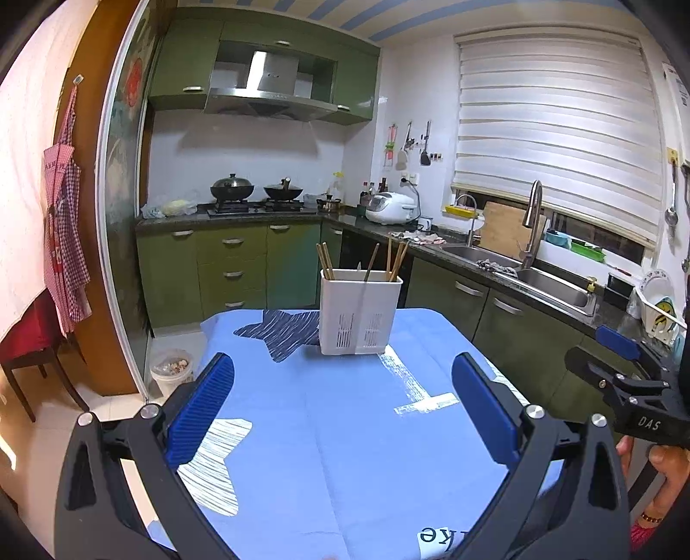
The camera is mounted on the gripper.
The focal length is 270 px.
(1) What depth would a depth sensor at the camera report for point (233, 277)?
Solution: 167 cm
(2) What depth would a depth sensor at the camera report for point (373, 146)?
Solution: 198 cm
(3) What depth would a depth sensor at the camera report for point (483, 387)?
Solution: 8 cm
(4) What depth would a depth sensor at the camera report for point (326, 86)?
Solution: 171 cm
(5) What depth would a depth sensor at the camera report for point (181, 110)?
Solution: 144 cm
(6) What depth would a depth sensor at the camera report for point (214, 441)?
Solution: 28 cm
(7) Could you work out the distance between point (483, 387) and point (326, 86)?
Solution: 231 cm
